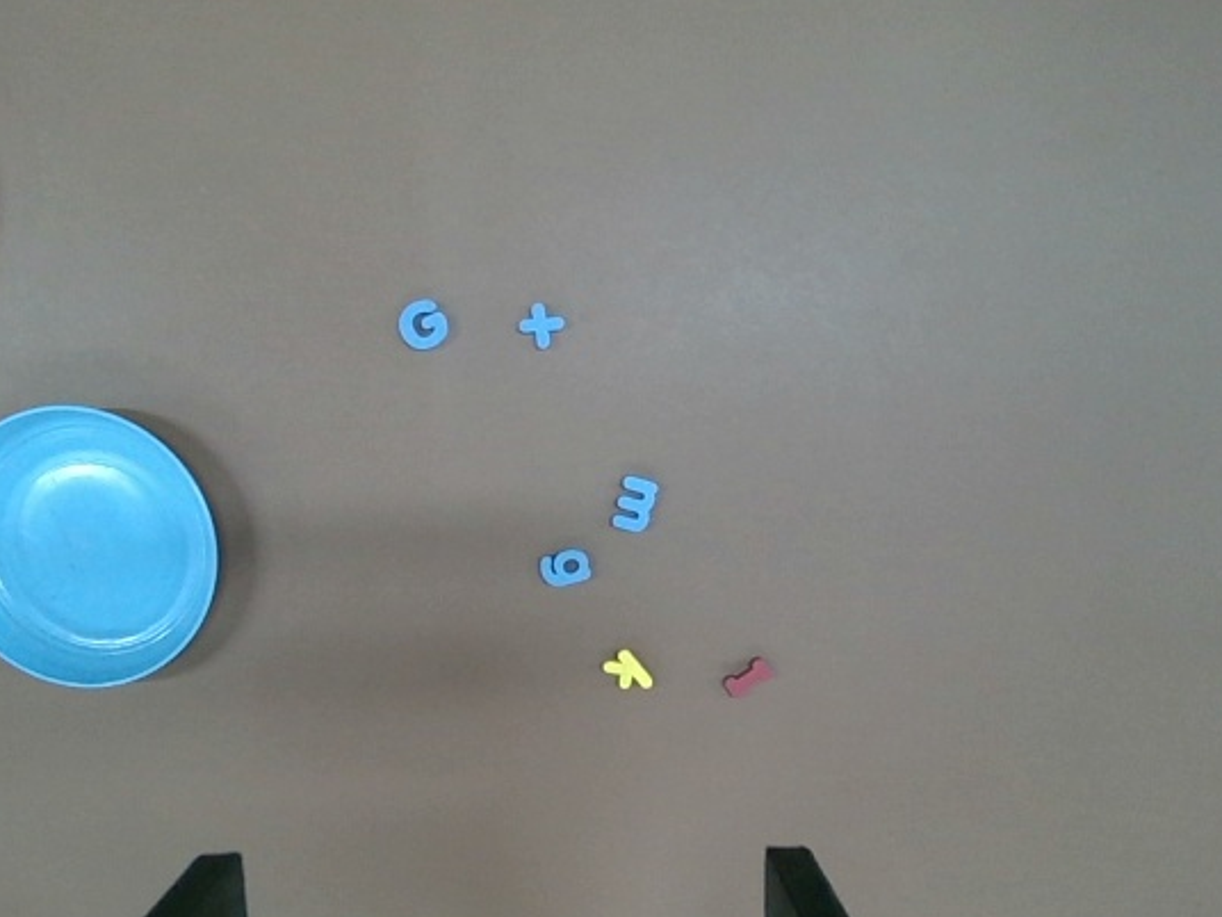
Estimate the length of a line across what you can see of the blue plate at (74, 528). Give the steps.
True size ≈ 19.7 cm
Opposite edges: (77, 407), (77, 685)
Size in the image = 685 - 407 = 278 px
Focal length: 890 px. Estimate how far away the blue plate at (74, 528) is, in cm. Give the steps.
Distance from the camera = focal length * true size / size in the image = 890 * 19.7 / 278 = 63.1 cm
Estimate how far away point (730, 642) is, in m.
0.628
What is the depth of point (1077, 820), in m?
0.644
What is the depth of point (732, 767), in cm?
64.4
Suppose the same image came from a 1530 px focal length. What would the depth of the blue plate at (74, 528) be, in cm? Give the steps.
Distance from the camera = focal length * true size / size in the image = 1530 * 19.7 / 278 = 108.4 cm
